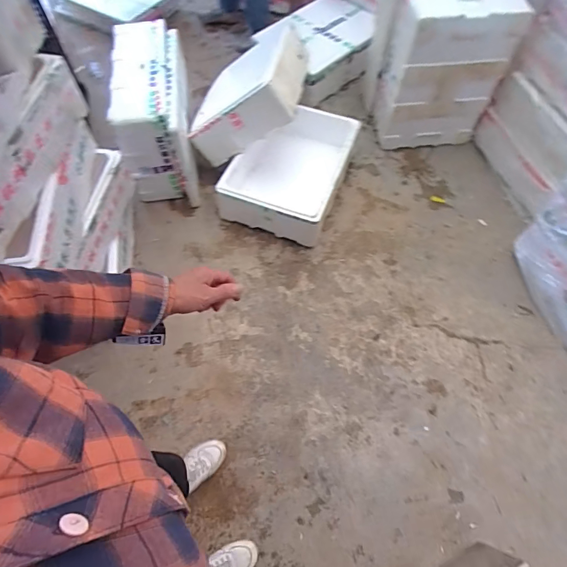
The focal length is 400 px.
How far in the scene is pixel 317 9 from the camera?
1.922 m

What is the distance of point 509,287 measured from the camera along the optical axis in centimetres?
149.6

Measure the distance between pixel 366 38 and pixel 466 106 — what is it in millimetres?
620

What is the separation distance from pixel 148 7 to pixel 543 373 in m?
2.432

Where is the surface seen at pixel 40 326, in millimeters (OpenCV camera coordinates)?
(-255, 45, 418)

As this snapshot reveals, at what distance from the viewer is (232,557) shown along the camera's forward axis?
41.52 inches

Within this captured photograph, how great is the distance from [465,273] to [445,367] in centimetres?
39.5

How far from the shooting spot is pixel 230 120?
1.448 meters

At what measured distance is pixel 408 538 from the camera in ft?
3.658

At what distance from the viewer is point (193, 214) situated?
64.10 inches

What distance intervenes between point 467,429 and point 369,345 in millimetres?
395

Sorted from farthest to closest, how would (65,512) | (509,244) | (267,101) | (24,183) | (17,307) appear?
(509,244), (267,101), (24,183), (17,307), (65,512)

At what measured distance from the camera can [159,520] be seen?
26.9cm

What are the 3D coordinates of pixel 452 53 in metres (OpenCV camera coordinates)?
(0.637, -0.864, 1.503)

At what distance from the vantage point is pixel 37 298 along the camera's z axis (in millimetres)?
412

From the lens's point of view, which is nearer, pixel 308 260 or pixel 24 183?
pixel 24 183

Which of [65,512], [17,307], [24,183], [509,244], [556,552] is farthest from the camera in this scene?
[509,244]

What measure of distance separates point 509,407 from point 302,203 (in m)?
0.965

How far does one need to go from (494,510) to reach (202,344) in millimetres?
1022

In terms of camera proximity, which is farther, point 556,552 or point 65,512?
point 556,552

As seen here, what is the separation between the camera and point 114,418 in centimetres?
30.6

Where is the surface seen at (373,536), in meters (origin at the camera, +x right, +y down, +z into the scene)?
(0.252, 0.712, 1.123)

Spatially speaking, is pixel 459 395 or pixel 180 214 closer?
pixel 459 395
